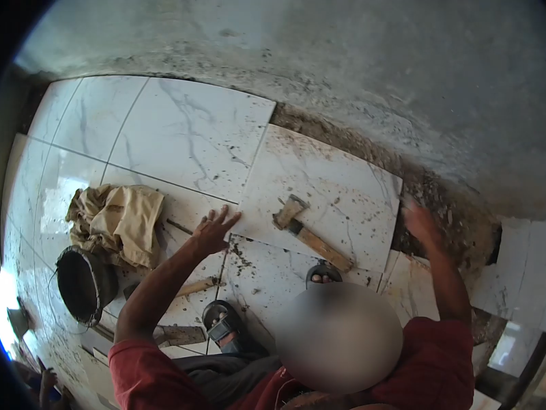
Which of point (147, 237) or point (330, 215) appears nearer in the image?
point (147, 237)

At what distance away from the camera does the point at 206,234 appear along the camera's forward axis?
44.8 cm

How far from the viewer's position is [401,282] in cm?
61.4

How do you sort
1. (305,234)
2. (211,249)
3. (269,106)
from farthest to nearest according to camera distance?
(269,106) > (305,234) > (211,249)

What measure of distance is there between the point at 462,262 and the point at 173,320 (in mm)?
1308

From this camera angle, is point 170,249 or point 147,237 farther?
point 170,249

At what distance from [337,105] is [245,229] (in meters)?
0.43

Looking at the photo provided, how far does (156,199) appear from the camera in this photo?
20.18 inches

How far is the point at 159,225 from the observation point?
552mm

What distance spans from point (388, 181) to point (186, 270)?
66.0 cm

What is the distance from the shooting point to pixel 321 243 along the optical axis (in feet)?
1.84

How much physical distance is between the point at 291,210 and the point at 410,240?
46.6 cm

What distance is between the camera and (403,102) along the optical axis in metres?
0.37

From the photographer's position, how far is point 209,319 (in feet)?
1.73

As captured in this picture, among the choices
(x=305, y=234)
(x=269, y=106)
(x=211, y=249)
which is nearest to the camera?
(x=211, y=249)

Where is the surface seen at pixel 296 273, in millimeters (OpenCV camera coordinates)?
(65, 199, 585)

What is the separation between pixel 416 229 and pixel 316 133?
0.41 meters

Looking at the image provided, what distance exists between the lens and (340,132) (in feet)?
2.12

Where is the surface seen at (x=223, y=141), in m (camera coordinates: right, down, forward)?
(-0.150, -0.189, 0.596)

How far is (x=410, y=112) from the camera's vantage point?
1.264ft

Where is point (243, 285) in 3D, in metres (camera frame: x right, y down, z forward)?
(-0.090, 0.230, 0.569)

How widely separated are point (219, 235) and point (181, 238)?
0.538ft

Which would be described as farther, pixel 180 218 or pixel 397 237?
pixel 397 237
